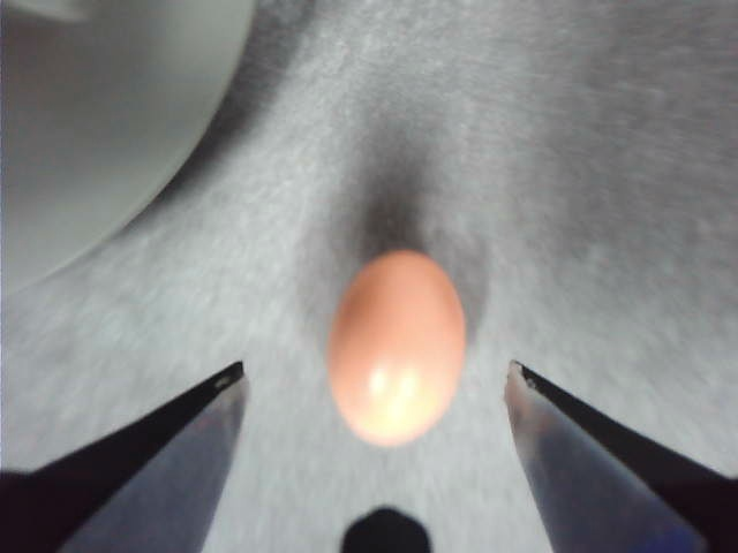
[request] Estimate the straight-line distance from the gripper tips to the egg at [399, 346]. I need it in cm. A rough figure will do.
[reply] Around 2 centimeters
